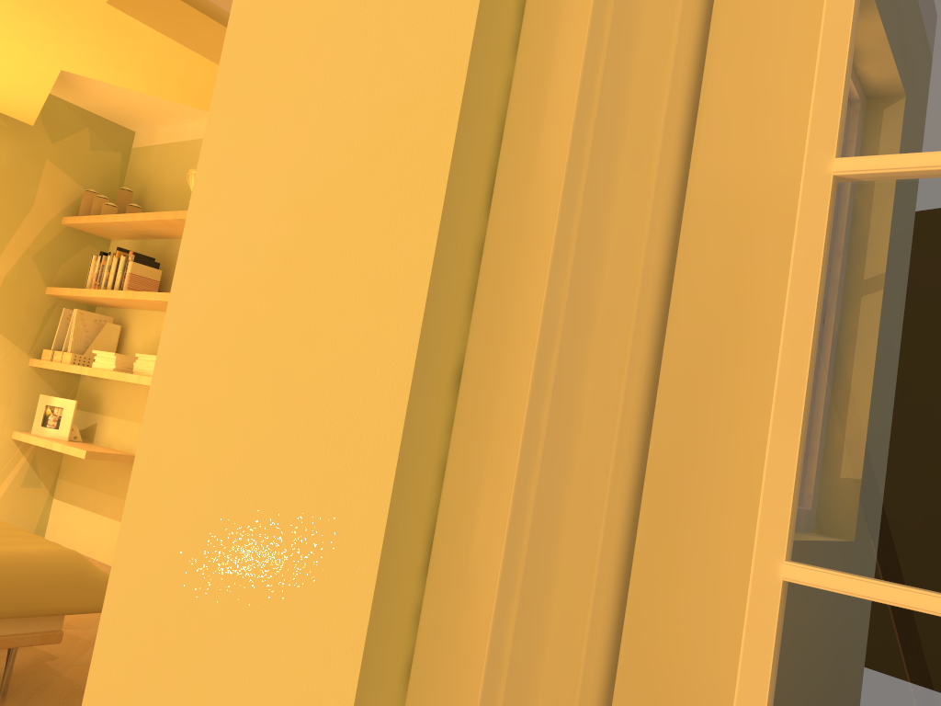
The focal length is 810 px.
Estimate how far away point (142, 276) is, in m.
4.18
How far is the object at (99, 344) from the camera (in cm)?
437.6
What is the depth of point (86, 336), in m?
4.37
